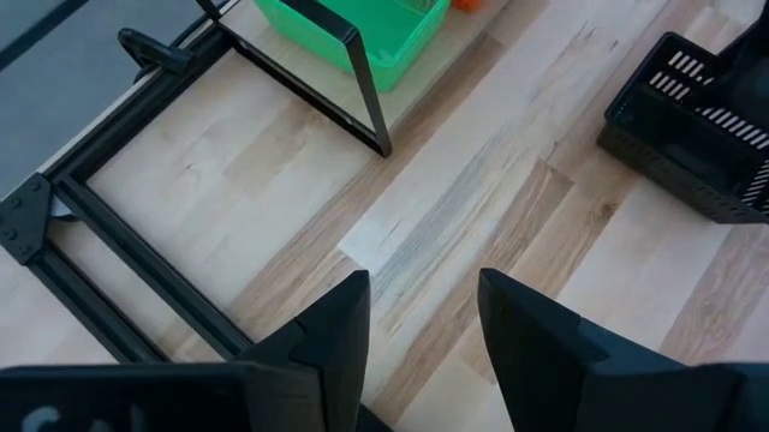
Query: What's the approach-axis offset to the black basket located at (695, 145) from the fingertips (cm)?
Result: Roughly 27.2 cm.
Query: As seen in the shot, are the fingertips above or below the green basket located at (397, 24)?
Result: Below.
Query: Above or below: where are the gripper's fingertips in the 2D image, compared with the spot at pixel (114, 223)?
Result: Below.
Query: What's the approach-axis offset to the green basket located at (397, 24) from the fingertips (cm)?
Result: Roughly 31.7 cm.
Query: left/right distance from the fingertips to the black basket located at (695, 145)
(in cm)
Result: 28.0 cm right.
